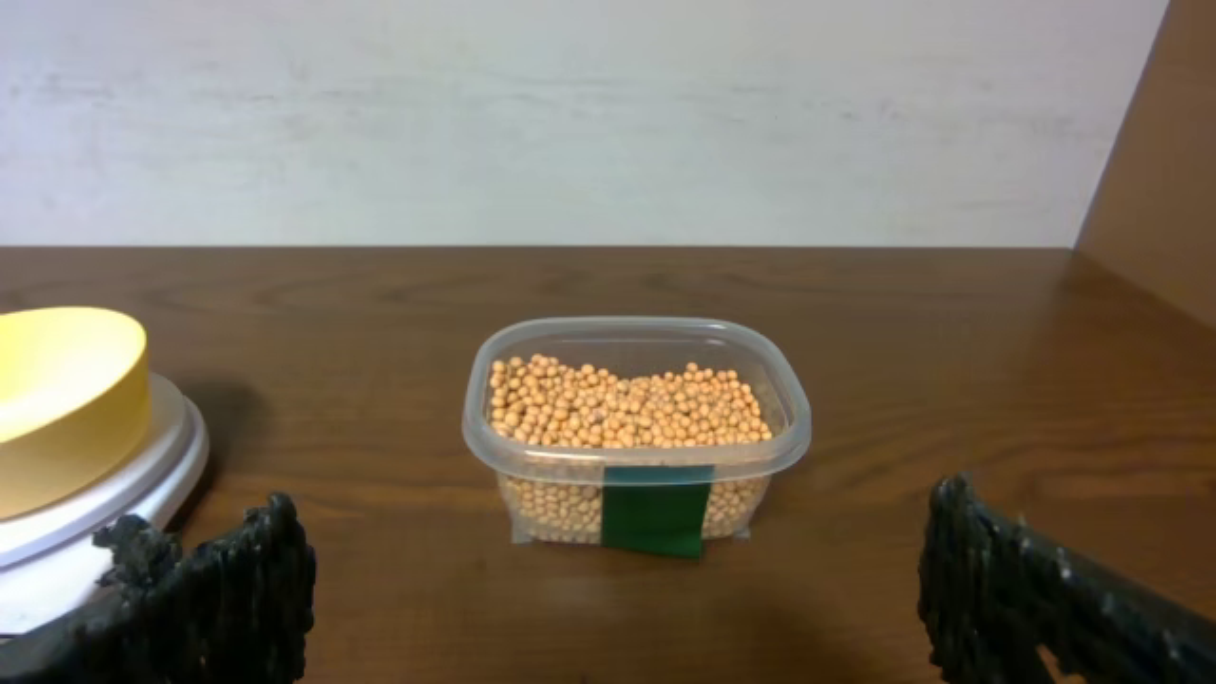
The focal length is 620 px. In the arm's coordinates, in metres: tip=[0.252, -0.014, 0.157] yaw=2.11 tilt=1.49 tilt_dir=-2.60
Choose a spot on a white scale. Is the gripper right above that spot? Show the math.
White scale: at (52, 561)
Where the gripper would land: below the image
Offset right in the image ≈ -0.231 m
Offset up in the image ≈ 0.112 m
Image right, in the arm's axes = (cos(yaw), sin(yaw)) = (cos(2.11), sin(2.11)) = (-0.513, 0.858)
Image up, in the arm's axes = (-sin(yaw), cos(yaw)) = (-0.858, -0.513)
Move = offset right × image right + offset up × image up = -0.231 × (-0.513, 0.858) + 0.112 × (-0.858, -0.513) = (0.022, -0.256) m
Goal = tip + move = (0.252, -0.014) + (0.022, -0.256) = (0.274, -0.270) m
Length of the move = √(0.022² + (-0.256)²) = 0.257 m
Lined up (within 0.02 m)? 0.257 ≥ 0.02, so no
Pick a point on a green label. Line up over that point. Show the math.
Green label: at (652, 512)
Where the gripper would land: below the image
Offset right in the image ≈ 0.022 m
Offset up in the image ≈ 0.135 m
Image right, in the arm's axes = (cos(yaw), sin(yaw)) = (cos(2.11), sin(2.11)) = (-0.513, 0.858)
Image up, in the arm's axes = (-sin(yaw), cos(yaw)) = (-0.858, -0.513)
Move = offset right × image right + offset up × image up = 0.022 × (-0.513, 0.858) + 0.135 × (-0.858, -0.513) = (-0.127, -0.050) m
Goal = tip + move = (0.252, -0.014) + (-0.127, -0.050) = (0.125, -0.064) m
Length of the move = √((-0.127)² + (-0.050)²) = 0.136 m
Lined up before the move (within 0.02 m)? 0.136 ≥ 0.02, so no
